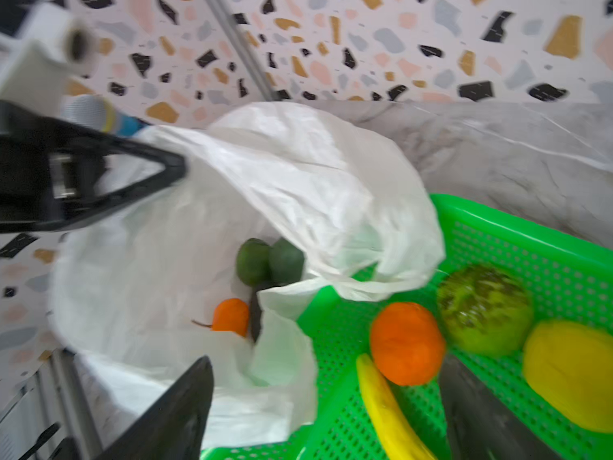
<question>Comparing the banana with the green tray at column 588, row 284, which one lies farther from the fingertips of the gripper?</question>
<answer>the green tray</answer>
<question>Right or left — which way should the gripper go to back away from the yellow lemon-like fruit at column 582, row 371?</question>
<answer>left</answer>
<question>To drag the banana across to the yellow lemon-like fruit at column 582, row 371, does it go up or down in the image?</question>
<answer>up</answer>
